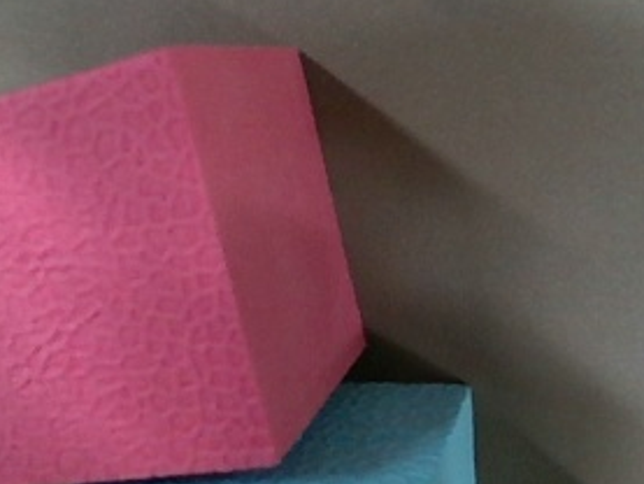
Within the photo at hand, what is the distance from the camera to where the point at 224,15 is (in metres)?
0.175

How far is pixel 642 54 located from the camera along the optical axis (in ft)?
0.509

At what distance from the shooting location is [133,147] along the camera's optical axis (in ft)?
0.413

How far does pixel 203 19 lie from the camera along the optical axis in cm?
17.7

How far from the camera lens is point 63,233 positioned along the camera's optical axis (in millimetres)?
131

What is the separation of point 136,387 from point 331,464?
35 millimetres

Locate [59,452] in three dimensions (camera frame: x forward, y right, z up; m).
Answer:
(0.138, -0.041, -0.033)

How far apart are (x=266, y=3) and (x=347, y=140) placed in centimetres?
3.0

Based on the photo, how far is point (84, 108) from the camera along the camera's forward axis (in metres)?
0.126

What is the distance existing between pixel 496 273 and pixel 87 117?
0.267 ft

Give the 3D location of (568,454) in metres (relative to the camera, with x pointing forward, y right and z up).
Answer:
(0.172, 0.048, -0.041)

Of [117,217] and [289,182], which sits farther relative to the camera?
[289,182]

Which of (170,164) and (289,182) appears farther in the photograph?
(289,182)

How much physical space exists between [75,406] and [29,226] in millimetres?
28

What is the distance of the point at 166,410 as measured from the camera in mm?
132

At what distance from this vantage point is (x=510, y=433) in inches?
6.87

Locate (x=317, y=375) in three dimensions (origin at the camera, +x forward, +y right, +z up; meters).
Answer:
(0.151, -0.001, -0.023)

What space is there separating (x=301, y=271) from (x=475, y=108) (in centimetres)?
4.4

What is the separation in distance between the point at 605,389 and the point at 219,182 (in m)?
0.086

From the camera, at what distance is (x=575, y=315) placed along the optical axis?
167 mm
